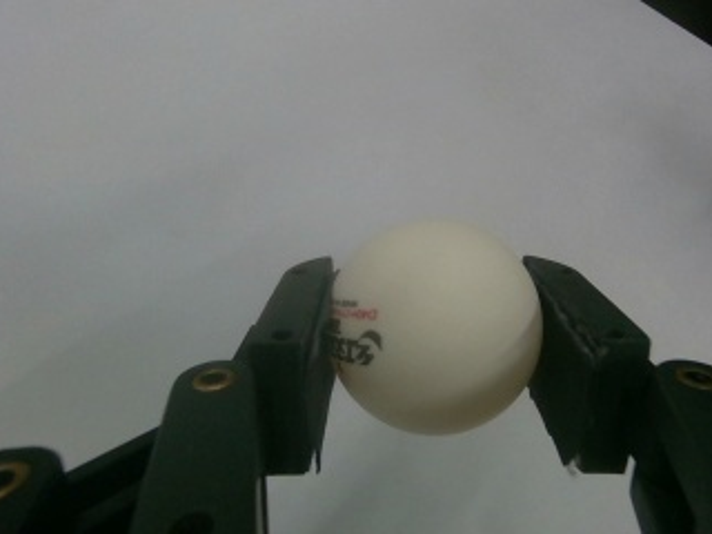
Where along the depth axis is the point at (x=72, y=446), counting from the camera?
That's 5.9 inches.
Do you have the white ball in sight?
yes
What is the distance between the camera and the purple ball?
This image doesn't seem to have a purple ball in it.
